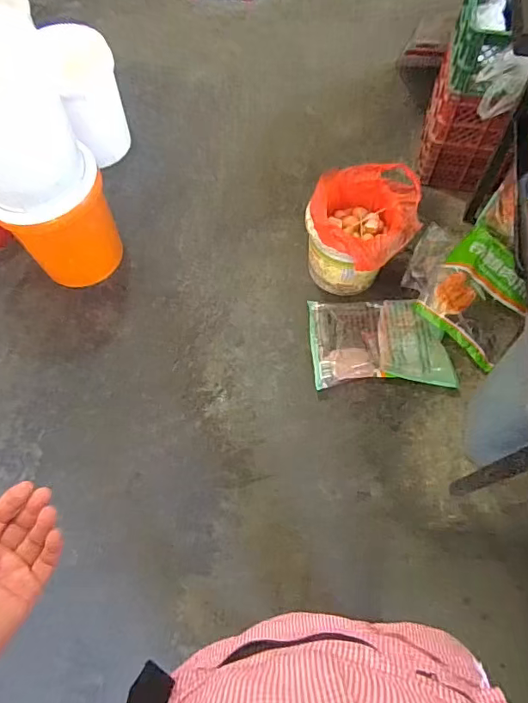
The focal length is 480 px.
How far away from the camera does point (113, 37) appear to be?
2.146 metres

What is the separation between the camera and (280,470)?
132.7cm

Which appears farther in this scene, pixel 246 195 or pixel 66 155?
pixel 246 195

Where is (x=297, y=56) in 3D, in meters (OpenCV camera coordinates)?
(0.147, -1.278, 2.078)

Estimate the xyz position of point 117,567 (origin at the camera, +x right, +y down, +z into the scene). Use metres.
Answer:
(-0.372, 0.549, 1.218)

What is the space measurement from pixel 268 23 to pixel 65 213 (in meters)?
1.488

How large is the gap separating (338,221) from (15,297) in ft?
3.494

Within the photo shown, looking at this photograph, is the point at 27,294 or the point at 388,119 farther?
the point at 388,119

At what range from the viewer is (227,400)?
4.558 feet

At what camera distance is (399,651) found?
1.416 feet

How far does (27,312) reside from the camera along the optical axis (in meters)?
1.542

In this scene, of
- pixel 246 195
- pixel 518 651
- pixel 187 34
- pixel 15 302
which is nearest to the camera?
pixel 518 651

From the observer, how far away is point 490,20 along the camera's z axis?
129.8 centimetres

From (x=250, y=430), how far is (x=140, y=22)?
1983 mm

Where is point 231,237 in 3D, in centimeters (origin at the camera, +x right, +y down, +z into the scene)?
(-11.2, -39.6, 166.8)

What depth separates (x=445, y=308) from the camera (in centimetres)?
139.8

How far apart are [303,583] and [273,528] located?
0.151 m

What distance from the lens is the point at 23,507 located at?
1.324 ft

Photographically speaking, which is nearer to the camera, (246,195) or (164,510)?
(164,510)

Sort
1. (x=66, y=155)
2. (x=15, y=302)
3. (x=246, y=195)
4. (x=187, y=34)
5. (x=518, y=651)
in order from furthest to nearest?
(x=187, y=34), (x=246, y=195), (x=15, y=302), (x=66, y=155), (x=518, y=651)

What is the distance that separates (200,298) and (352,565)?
2.980 feet

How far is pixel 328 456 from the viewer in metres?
1.329

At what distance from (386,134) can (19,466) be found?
166.9cm
